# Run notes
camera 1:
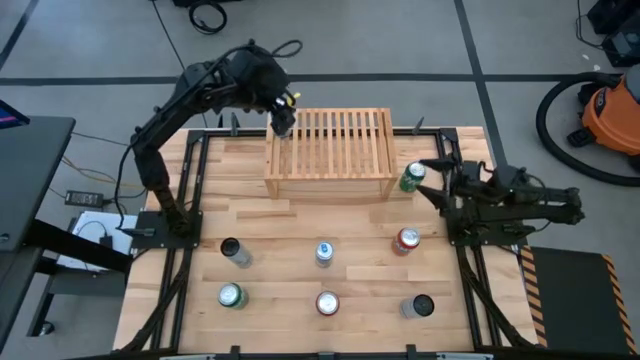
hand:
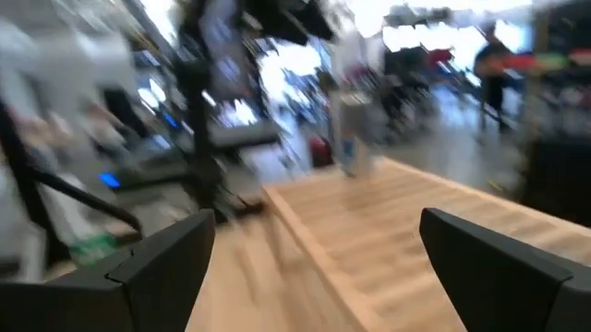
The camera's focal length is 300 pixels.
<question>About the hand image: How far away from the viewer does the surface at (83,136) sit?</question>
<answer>About 323 centimetres.</answer>
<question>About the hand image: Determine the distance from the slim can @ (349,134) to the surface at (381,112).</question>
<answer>~417 centimetres</answer>
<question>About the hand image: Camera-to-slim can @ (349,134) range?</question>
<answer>50 centimetres or so.</answer>
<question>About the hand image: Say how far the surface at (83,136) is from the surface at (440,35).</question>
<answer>Just about 439 centimetres.</answer>
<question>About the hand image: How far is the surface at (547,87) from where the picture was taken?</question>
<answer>About 277 centimetres from the camera.</answer>
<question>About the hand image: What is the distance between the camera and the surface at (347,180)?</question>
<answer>Roughly 51 centimetres from the viewpoint.</answer>
